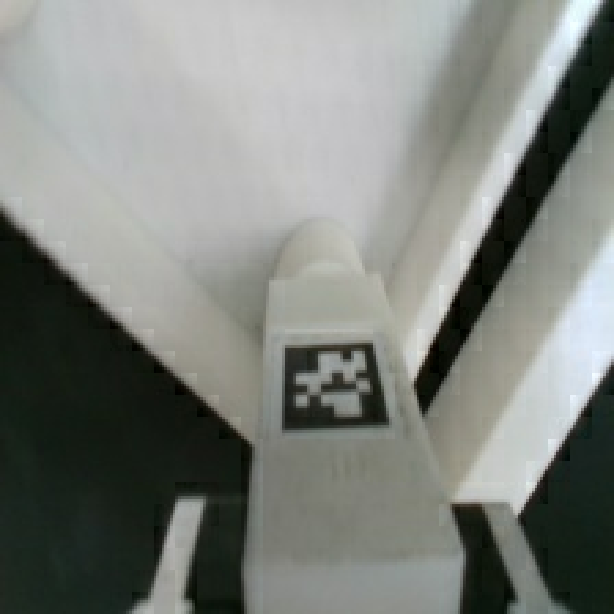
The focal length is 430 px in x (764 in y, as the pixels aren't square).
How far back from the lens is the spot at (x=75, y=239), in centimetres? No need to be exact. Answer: ~12 cm
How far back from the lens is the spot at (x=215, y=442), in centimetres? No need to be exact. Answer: ~16 cm
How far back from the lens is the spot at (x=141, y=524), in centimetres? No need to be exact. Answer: ~17 cm
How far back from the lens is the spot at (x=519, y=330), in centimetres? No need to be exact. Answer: ~14 cm
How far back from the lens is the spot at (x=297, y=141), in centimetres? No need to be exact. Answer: ~14 cm
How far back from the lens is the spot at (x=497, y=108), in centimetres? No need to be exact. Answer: ~13 cm
